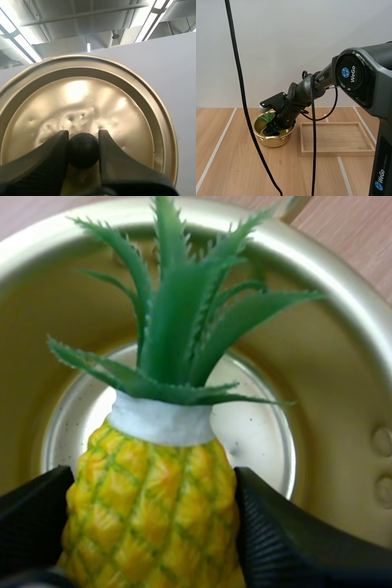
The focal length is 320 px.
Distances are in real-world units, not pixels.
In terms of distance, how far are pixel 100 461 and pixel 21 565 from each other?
0.034m

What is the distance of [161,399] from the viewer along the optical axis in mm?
91

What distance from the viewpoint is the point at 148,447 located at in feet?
0.297

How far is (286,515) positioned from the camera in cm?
7.9

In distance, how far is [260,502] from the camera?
87mm

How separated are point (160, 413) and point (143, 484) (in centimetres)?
2.0

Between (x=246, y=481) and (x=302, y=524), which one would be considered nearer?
(x=302, y=524)

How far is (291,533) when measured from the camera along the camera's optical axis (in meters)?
0.070

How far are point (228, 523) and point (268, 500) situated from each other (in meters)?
0.017

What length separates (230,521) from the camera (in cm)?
9.7

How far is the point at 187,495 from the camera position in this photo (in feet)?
0.286

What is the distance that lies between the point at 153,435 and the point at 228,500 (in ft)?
0.102

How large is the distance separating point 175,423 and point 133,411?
1.3cm

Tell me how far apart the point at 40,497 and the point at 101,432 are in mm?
26

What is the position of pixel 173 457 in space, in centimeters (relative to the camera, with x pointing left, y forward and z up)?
(0.6, 9.0, -1.9)

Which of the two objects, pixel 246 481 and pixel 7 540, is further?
pixel 246 481

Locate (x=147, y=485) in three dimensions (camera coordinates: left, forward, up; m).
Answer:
(0.013, 0.085, -0.025)

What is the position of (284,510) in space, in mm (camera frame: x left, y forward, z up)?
(-23, 82, -31)

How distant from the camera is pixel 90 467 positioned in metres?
0.091

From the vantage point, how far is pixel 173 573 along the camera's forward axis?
0.084m
